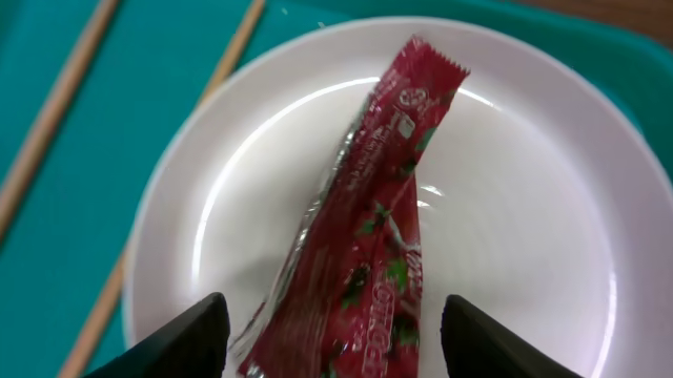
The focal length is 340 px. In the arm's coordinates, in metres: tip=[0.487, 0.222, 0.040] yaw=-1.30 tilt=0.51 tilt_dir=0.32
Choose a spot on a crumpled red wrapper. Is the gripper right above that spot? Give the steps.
Crumpled red wrapper: at (367, 231)
Spot straight below the gripper: (334, 294)
Gap right in the image ≈ 0.011 m
Gap up in the image ≈ 0.021 m
Image right, in the arm's axes = (cos(yaw), sin(yaw)) = (cos(-1.30), sin(-1.30)) = (0.267, -0.964)
Image up, in the arm's axes = (-sin(yaw), cos(yaw)) = (0.964, 0.267)
Move = gap right × image right + gap up × image up = 0.011 × (0.267, -0.964) + 0.021 × (0.964, 0.267) = (0.023, -0.005) m
New position = tip + move = (0.487, 0.222) + (0.023, -0.005) = (0.510, 0.217) m
Distance to move = √(0.023² + (-0.005)²) = 0.024 m
Lined up (within 0.02 m)? 0.024 ≥ 0.02, so no
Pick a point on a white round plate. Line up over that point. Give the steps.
White round plate: at (526, 242)
Spot straight below the gripper: (334, 294)
Gap right in the image ≈ 0.068 m
Gap up in the image ≈ 0.017 m
Image right, in the arm's axes = (cos(yaw), sin(yaw)) = (cos(-1.30), sin(-1.30)) = (0.267, -0.964)
Image up, in the arm's axes = (-sin(yaw), cos(yaw)) = (0.964, 0.267)
Move = gap right × image right + gap up × image up = 0.068 × (0.267, -0.964) + 0.017 × (0.964, 0.267) = (0.035, -0.061) m
New position = tip + move = (0.487, 0.222) + (0.035, -0.061) = (0.522, 0.161) m
Distance to move = √(0.035² + (-0.061)²) = 0.070 m
Lined up before moving (within 0.02 m)? 0.070 ≥ 0.02, so no
